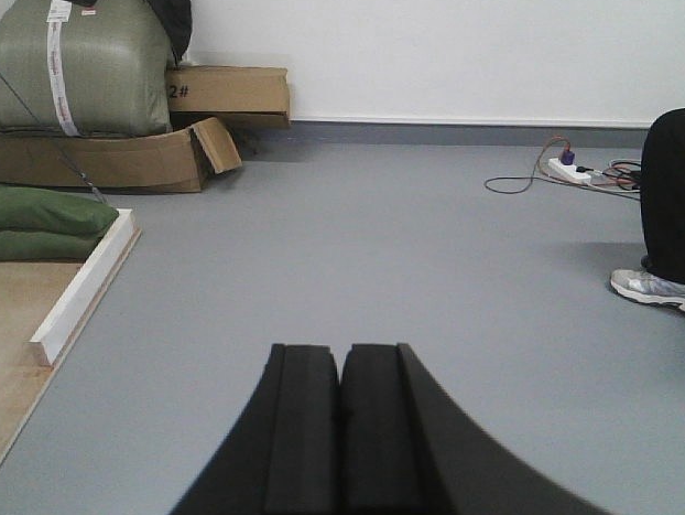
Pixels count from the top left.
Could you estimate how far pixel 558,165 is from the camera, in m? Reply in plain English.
Pixel 558,165 appears at a camera distance of 2.419 meters.
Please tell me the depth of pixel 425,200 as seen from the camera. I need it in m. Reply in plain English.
Pixel 425,200 is at a depth of 2.188 meters.
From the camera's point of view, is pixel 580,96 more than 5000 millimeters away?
no
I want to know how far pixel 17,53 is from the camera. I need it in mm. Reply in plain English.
Looking through the camera, pixel 17,53 is about 1896 millimeters away.
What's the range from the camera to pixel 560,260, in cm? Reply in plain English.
From the viewpoint of this photo, pixel 560,260 is 183.7 centimeters away.
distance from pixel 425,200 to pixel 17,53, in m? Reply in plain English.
The Euclidean distance from pixel 425,200 to pixel 17,53 measures 1.580 meters.
